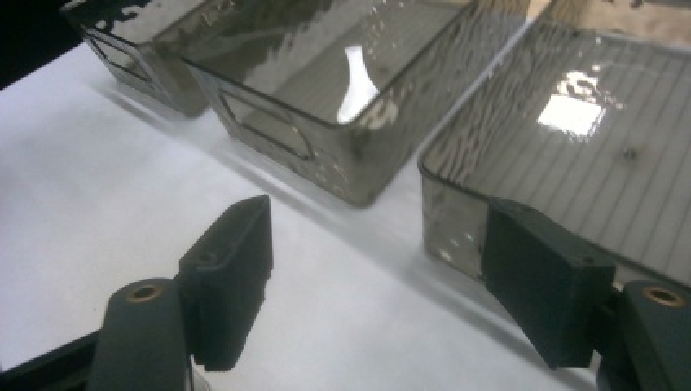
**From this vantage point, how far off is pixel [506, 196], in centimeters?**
22.3 centimeters.

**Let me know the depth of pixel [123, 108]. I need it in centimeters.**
35.6 centimeters.

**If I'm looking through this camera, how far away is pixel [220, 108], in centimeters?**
26.3 centimeters.

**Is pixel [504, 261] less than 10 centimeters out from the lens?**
Yep.

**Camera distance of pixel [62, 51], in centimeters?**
47.5 centimeters.

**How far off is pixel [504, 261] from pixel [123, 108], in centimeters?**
39.1 centimeters.

